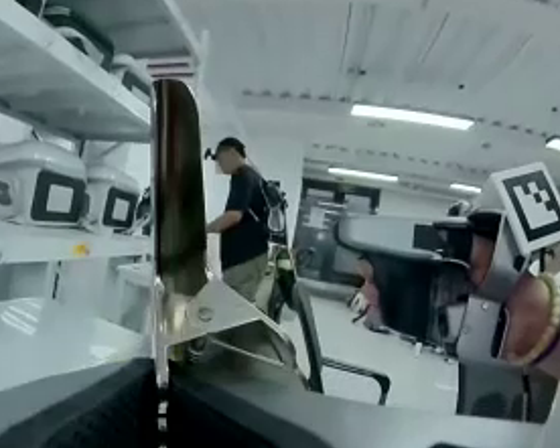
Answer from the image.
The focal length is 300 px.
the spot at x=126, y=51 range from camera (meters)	1.18
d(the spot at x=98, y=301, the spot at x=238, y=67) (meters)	2.91
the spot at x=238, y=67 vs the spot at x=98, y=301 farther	spot at x=238, y=67
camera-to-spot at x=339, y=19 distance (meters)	2.35
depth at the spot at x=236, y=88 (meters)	3.75
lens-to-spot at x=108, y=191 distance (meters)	0.92
